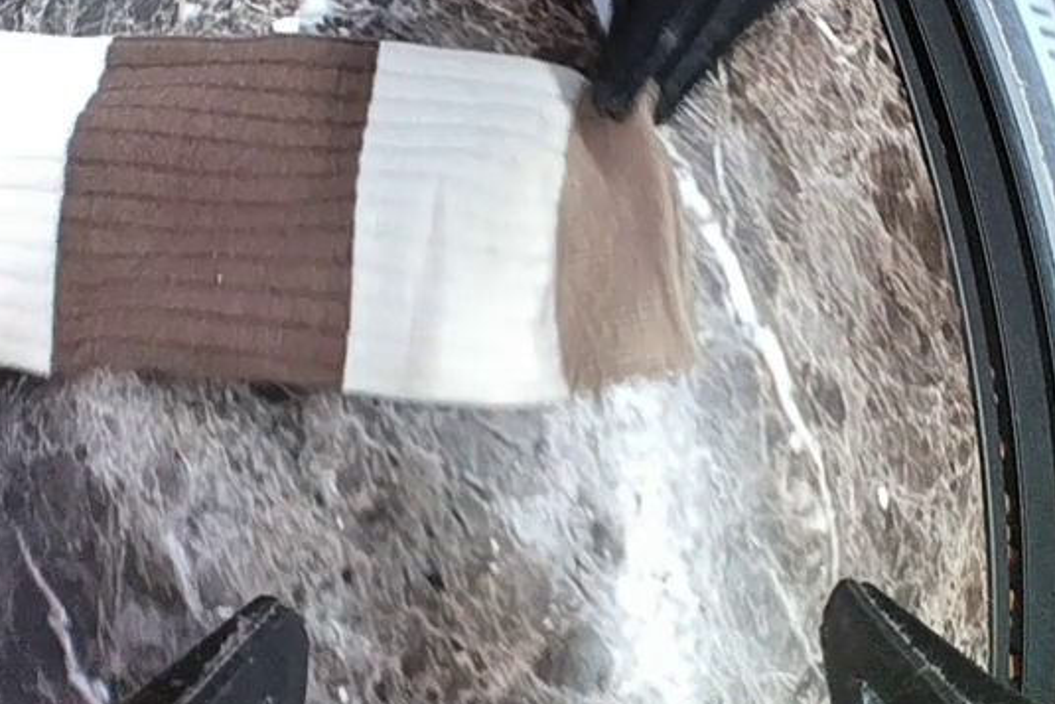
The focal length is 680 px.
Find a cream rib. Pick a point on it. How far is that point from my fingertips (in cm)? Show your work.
Where the fingertips would meet: at (567, 635), depth ≈ 9.2 cm
Cream rib: at (460, 170), depth ≈ 13.5 cm
Forward = object depth − fingertip depth = 13.5 − 9.2 = 4.3 cm
Right of the fingertips ≈ -2.1 cm
Down from the fingertips ≈ -7.5 cm
Straight-line distance = √(forward² + right² + down²) = √(4.3² + (-2.1)² + (-7.5)²) = 8.9 cm
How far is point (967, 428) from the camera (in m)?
0.17
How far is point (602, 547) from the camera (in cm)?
13.4
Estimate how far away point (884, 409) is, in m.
0.16
